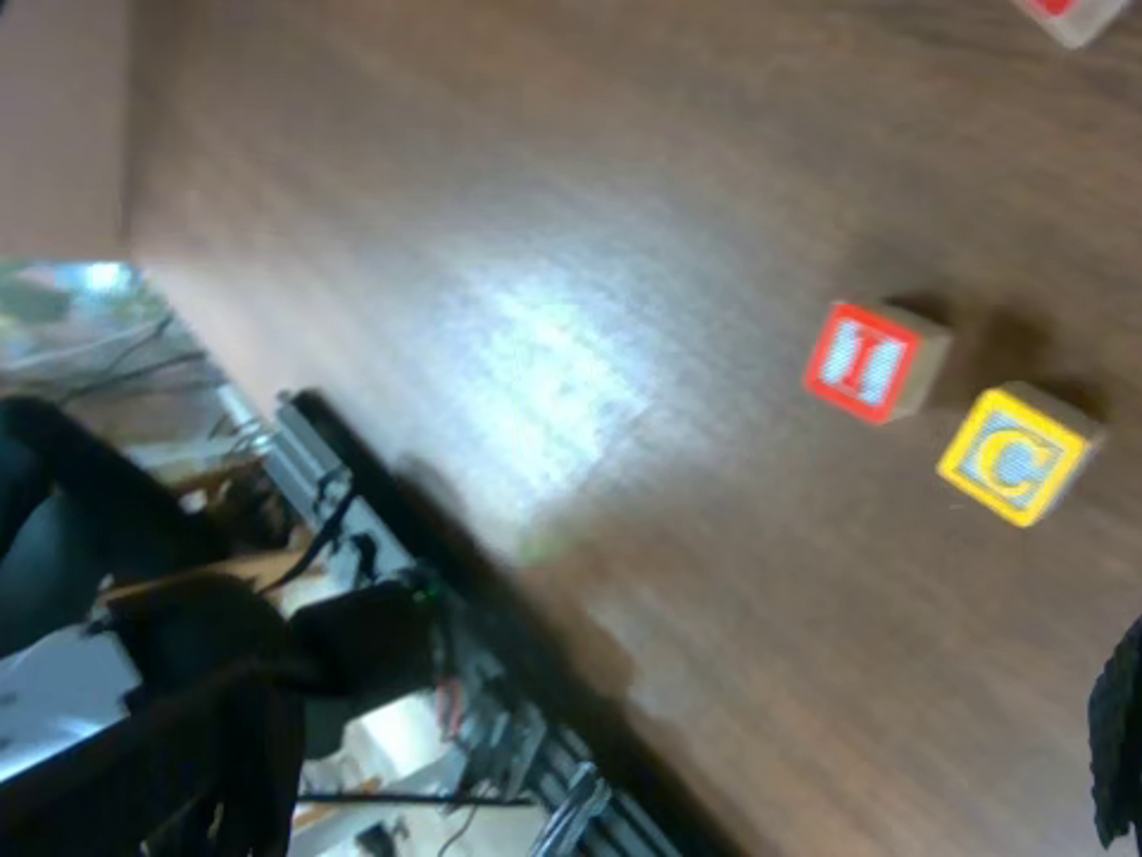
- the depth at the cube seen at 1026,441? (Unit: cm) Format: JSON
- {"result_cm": 21.3}
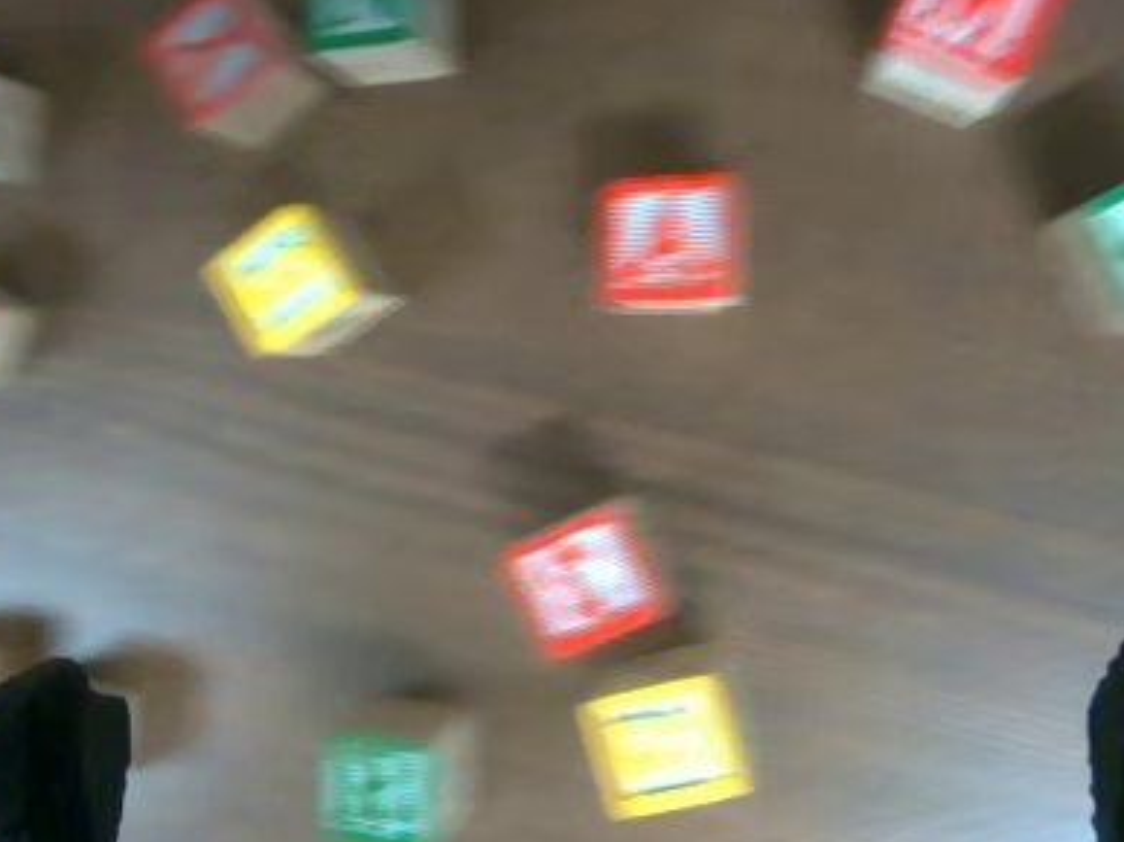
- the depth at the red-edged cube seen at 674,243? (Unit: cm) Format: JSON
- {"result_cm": 22.8}
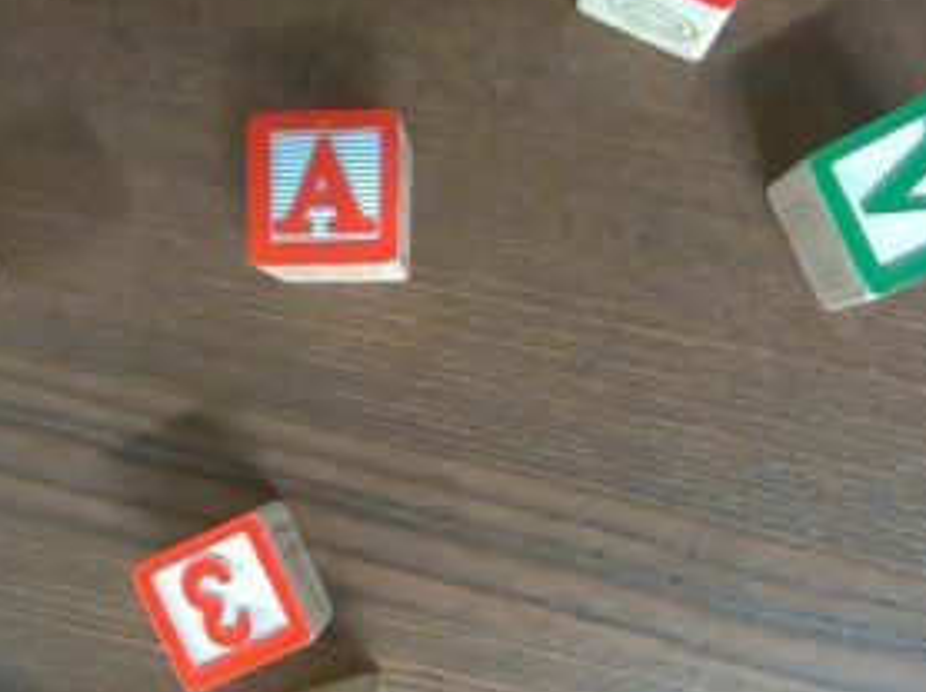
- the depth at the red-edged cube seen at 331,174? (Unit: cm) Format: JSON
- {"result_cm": 21.4}
